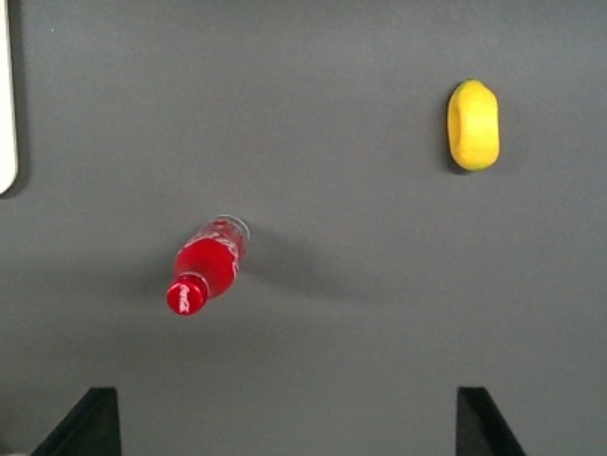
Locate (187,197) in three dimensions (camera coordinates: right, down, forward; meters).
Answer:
(-0.119, -0.032, 0.593)

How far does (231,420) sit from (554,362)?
0.357 meters

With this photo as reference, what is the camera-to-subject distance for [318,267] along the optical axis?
604 millimetres

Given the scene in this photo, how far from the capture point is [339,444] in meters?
0.645

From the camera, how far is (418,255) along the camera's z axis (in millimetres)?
600

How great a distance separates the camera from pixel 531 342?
61.7 centimetres

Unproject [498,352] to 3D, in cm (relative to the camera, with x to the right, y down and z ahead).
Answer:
(21.1, 13.4, 62.0)

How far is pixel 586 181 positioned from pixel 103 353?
0.541m

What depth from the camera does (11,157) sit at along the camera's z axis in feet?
1.927

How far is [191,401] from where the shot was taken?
0.638 meters

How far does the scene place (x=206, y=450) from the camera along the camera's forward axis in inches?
25.59

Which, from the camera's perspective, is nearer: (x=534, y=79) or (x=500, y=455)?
(x=500, y=455)

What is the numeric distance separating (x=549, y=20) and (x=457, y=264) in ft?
0.856

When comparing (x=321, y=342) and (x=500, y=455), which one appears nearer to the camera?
(x=500, y=455)

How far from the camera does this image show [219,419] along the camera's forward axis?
0.642 m

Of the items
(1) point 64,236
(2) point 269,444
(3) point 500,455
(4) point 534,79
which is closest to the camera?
(3) point 500,455

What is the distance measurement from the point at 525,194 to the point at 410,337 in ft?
0.631

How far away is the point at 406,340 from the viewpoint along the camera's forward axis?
61.9 cm

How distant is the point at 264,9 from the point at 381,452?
48.8 centimetres

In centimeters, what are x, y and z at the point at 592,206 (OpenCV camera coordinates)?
(30.0, -2.2, 58.5)

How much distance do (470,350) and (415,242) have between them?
0.446 ft

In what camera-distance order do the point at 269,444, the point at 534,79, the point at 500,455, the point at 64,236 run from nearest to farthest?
1. the point at 500,455
2. the point at 534,79
3. the point at 64,236
4. the point at 269,444
